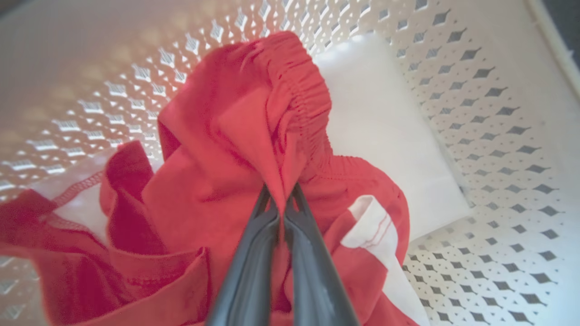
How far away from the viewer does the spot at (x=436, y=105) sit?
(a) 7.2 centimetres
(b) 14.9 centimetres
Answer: (b)
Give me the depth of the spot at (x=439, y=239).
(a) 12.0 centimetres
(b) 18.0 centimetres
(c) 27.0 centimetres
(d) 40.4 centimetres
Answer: (b)
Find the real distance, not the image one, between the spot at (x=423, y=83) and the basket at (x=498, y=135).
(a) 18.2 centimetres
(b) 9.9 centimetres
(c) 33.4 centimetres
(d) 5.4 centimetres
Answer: (d)
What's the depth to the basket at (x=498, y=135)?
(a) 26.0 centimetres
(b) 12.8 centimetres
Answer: (b)
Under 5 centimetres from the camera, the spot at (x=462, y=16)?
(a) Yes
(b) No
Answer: (b)
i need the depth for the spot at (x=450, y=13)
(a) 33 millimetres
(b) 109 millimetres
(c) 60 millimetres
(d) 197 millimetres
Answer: (b)
